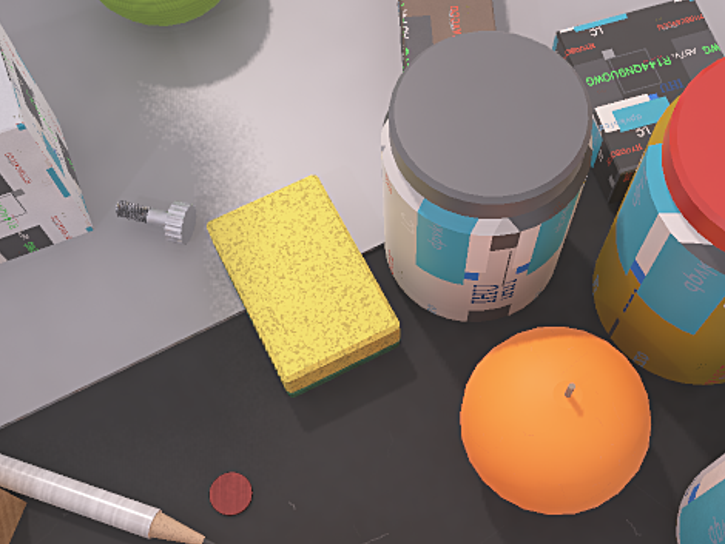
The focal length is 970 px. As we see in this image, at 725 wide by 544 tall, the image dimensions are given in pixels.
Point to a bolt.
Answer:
(170, 221)

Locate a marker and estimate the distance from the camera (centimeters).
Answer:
(77, 496), 40.2 centimeters

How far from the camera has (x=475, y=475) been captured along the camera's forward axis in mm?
411

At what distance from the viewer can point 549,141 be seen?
1.133ft

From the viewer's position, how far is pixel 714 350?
0.380 metres

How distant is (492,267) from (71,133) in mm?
233

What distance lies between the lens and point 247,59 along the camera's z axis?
0.502m

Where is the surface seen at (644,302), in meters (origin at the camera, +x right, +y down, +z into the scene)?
(0.111, 0.012, 0.381)

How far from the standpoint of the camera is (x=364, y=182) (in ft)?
1.540

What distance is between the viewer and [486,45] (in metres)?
0.363

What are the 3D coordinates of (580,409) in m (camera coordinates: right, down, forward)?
(0.080, 0.050, 0.352)

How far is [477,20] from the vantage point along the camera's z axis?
1.486 feet

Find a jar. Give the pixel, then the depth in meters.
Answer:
(482, 171), 0.341 meters

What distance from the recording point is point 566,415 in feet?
1.151
